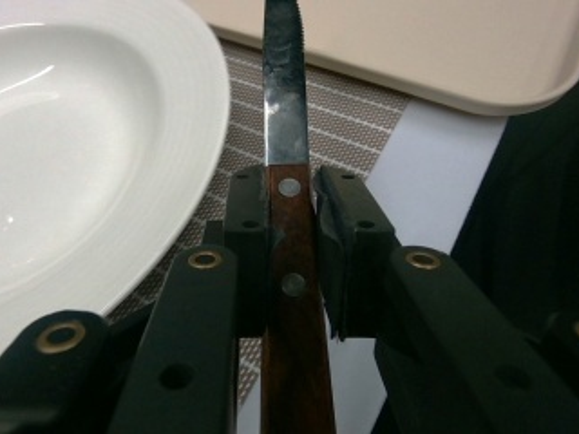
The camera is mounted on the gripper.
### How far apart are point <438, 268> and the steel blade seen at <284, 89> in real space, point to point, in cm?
~7.3 cm

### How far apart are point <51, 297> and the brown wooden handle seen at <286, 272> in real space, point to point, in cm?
~7.9 cm

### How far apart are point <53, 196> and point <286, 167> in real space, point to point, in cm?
~11.6 cm

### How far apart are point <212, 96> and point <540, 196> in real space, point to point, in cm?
~13.7 cm

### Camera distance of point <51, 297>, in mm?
Somewhere near 118 mm.

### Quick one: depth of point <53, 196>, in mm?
About 163 mm.

